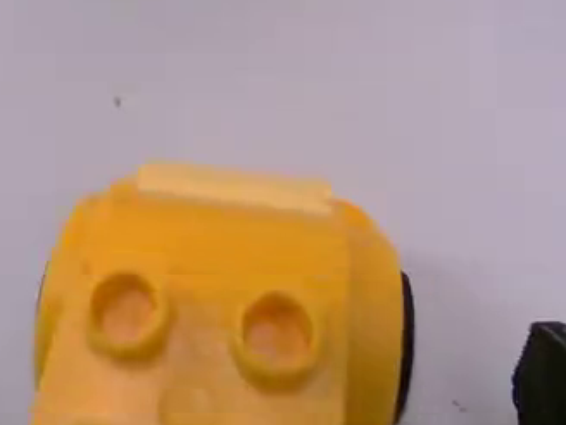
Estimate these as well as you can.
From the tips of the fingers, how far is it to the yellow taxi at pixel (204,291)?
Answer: ~1.9 centimetres
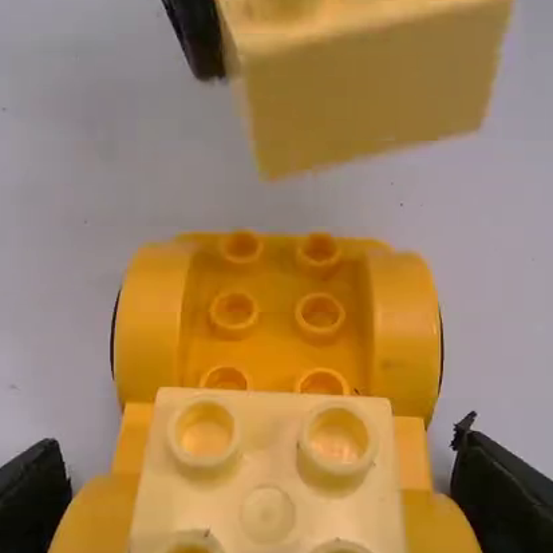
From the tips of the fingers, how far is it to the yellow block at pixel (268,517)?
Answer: ~3.5 centimetres
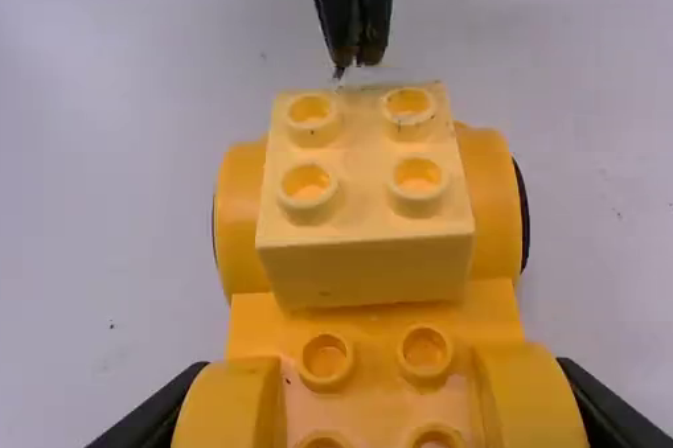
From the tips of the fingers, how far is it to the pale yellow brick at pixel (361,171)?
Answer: ~4.1 centimetres
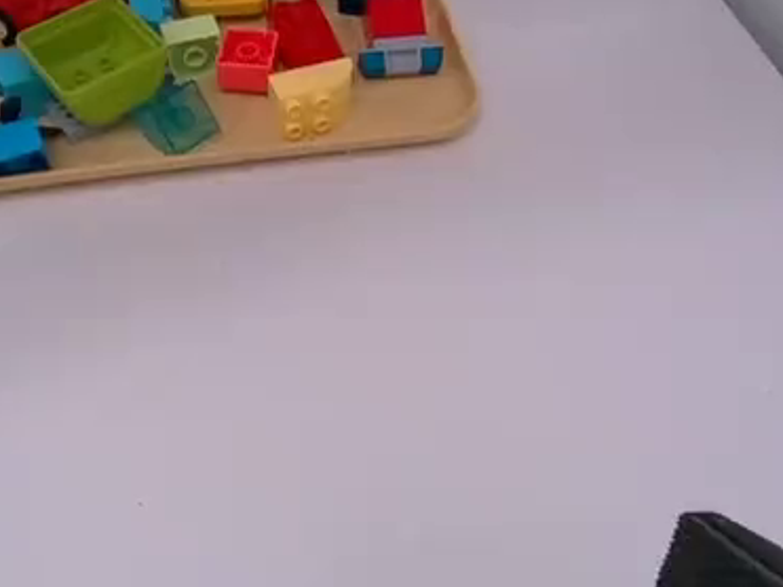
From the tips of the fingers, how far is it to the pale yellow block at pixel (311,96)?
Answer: ~37.1 centimetres
